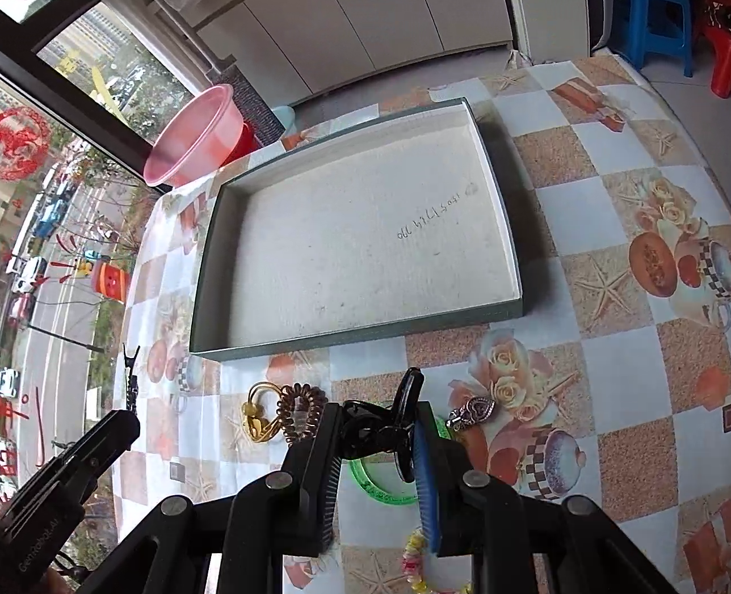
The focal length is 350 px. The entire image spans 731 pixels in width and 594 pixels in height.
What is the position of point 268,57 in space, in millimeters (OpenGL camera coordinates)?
(-391, 971, -1120)

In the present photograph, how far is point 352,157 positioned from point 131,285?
14.81 inches

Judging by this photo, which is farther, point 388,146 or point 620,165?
point 388,146

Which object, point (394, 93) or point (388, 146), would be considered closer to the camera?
point (388, 146)

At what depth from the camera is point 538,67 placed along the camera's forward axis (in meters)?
0.316

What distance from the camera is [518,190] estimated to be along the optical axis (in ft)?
0.875

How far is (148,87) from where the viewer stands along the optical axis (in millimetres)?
1043

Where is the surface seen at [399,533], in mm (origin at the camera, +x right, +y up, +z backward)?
(23, -167, -206)

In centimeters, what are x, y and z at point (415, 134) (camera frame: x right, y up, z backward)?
(4.9, 16.7, -32.8)

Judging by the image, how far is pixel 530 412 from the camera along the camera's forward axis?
20.5 centimetres

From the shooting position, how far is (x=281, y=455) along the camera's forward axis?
265 mm

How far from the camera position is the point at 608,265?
21.5 centimetres

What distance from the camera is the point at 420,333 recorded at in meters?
0.258

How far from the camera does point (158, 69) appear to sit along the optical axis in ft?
3.438

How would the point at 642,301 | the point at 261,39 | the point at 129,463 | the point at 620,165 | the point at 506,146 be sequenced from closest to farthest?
1. the point at 642,301
2. the point at 620,165
3. the point at 506,146
4. the point at 129,463
5. the point at 261,39

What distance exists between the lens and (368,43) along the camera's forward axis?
110.0cm

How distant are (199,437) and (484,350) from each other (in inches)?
11.14

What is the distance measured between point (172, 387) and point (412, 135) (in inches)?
14.73

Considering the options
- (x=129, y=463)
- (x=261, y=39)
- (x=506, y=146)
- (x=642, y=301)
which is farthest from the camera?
(x=261, y=39)

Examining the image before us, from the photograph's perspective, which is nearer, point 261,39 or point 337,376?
point 337,376

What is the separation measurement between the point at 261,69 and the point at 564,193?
1.391 meters

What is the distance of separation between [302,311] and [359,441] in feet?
0.664

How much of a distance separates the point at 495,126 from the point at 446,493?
0.334 m
